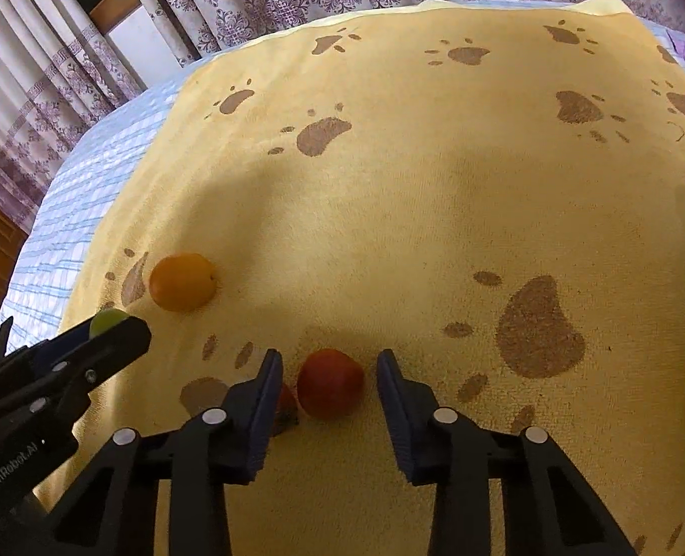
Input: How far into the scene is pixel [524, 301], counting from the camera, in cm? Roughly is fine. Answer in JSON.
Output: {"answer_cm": 11}
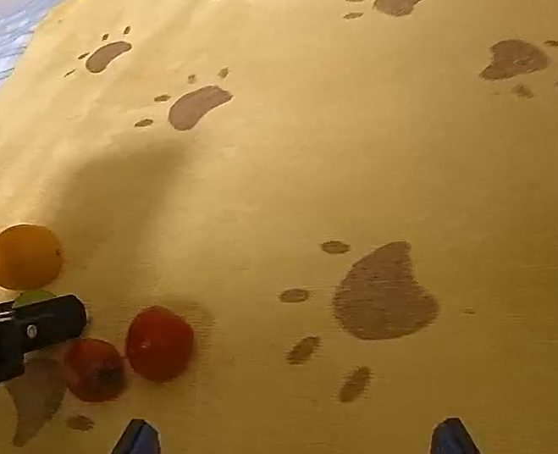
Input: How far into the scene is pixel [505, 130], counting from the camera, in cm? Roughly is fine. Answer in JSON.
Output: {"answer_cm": 23}
